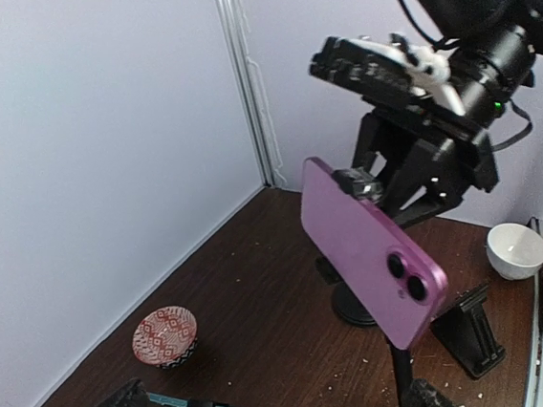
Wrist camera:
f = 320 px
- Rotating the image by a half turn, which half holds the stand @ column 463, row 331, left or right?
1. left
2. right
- 1.
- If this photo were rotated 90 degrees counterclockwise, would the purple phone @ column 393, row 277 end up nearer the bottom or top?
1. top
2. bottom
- 1.
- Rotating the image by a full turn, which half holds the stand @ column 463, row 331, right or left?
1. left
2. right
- 2.
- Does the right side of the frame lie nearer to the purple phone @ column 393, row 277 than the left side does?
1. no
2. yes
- 2.
